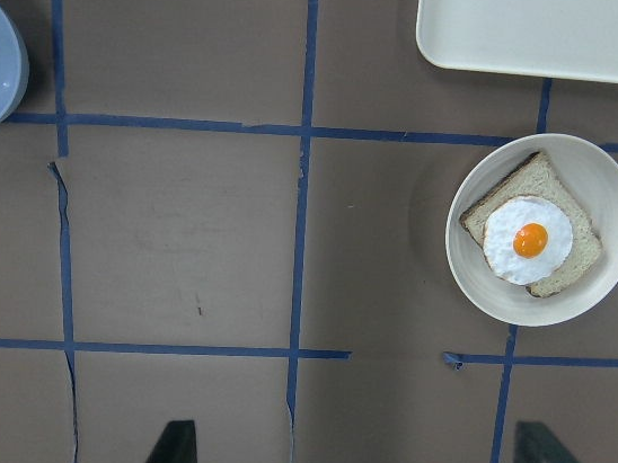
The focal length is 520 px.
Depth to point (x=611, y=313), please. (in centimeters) Point (x=611, y=313) sits about 57.5 cm away.
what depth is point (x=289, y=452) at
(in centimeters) The depth is 59.1 cm.
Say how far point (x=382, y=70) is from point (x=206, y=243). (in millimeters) It's about 251 mm.
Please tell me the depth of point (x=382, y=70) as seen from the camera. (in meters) Estimated at 0.521 m.
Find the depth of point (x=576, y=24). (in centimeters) About 51.9 cm from the camera.
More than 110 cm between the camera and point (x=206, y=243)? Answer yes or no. no
